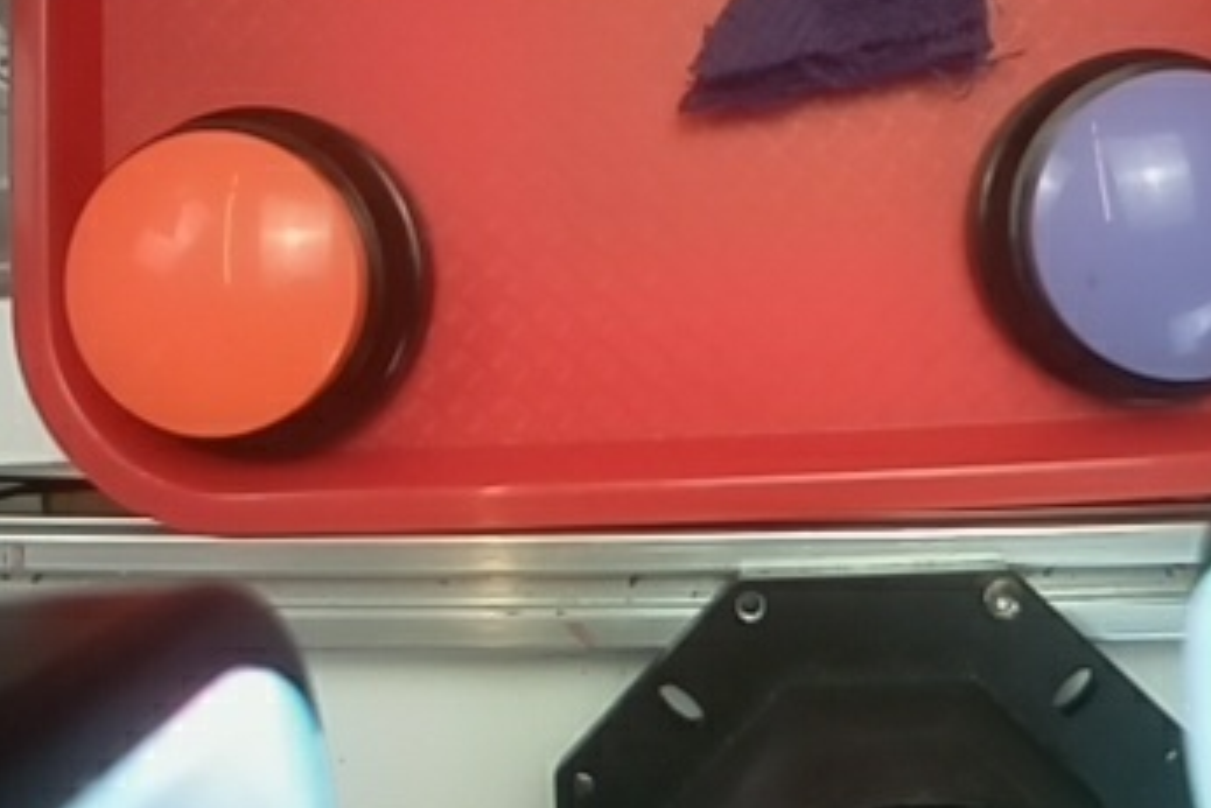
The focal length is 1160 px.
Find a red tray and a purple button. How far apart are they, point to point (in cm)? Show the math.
Red tray: at (705, 323), depth ≈ 29.2 cm
Purple button: at (1156, 201), depth ≈ 26.0 cm
Offset across the image ≈ 10.8 cm
Depth offset = 29.2 - 26.0 = 3.2 cm
Total distance = √(offset across the image² + depth offset²) = √(10.8² + 3.2²) = 11.3 cm
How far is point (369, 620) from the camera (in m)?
0.283
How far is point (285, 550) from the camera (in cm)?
28.3
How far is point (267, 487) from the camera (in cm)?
28.2
